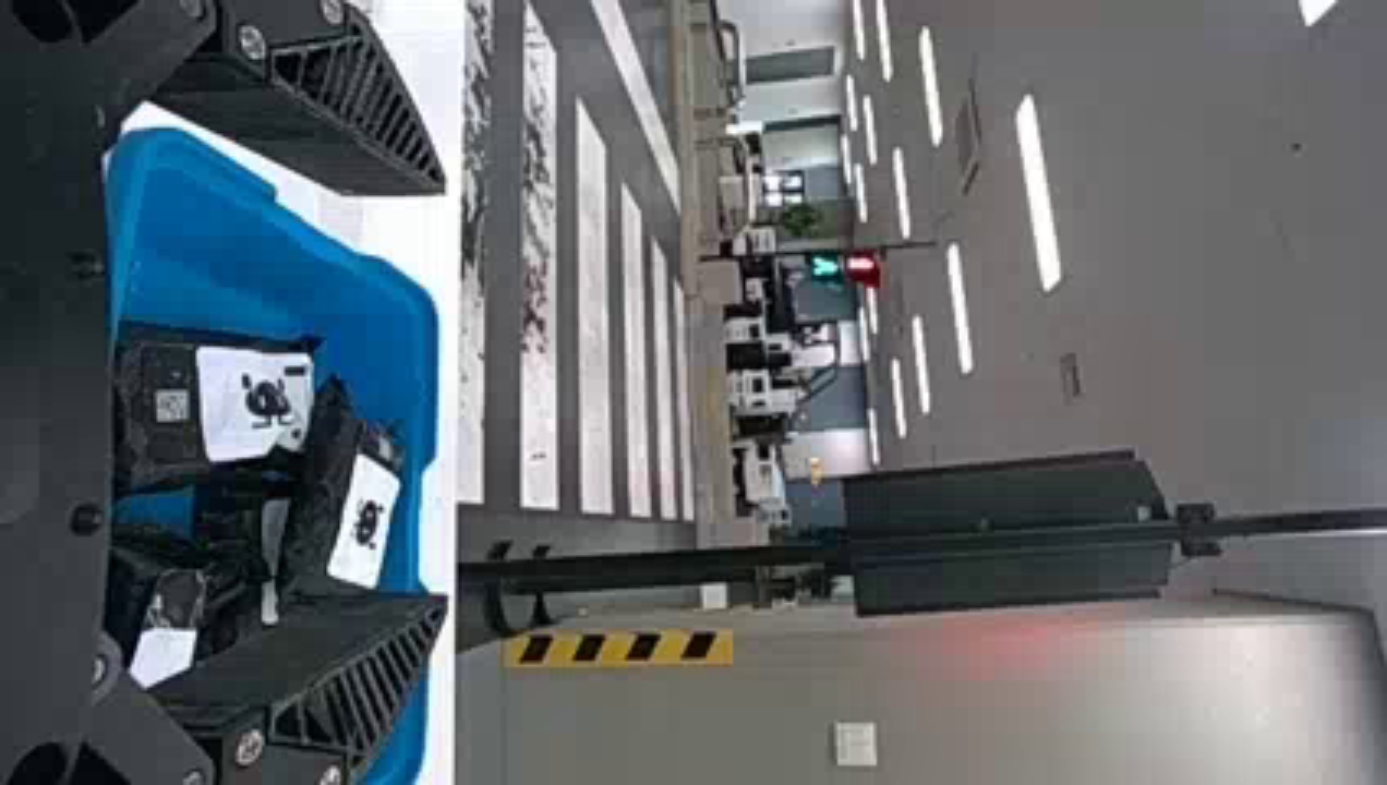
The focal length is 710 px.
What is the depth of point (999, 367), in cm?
562.8
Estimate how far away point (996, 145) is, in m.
5.322
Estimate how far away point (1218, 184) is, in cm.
273.4
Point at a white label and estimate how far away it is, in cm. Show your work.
Pixel: (364, 531)
Endpoints: (351, 580), (380, 466)
Size in the image = √((380 - 351)² + (580 - 466)²) = 118 px
True size ≈ 6.5 cm
Distance = focal length × true size / size in the image = 710 × 6.5 / 118 = 39.1 cm
